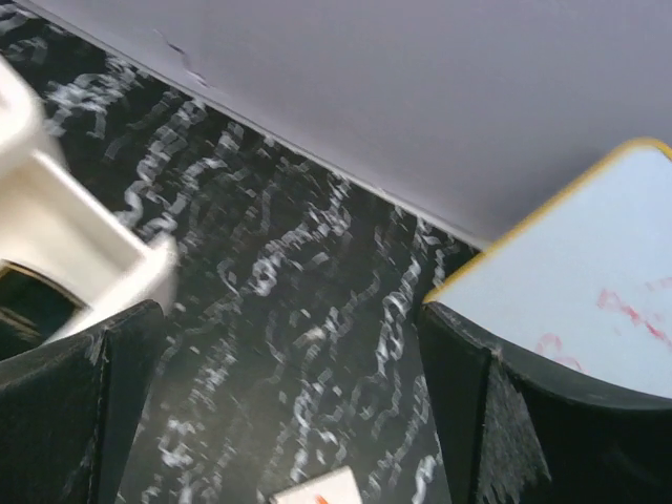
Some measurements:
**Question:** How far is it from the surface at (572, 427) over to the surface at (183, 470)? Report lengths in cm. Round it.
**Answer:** 43 centimetres

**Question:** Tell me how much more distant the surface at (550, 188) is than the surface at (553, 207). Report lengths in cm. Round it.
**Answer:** 8 centimetres

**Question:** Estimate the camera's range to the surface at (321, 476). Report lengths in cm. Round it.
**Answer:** 44 centimetres

